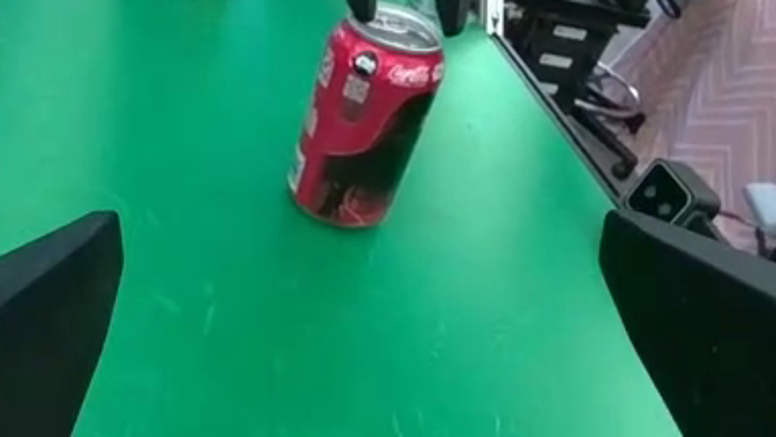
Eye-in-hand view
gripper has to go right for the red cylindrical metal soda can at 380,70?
Yes
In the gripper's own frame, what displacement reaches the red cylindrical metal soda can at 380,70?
Right: 2.9 centimetres; down: 3.3 centimetres; forward: 23.0 centimetres
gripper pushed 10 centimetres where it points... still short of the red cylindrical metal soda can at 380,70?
Yes
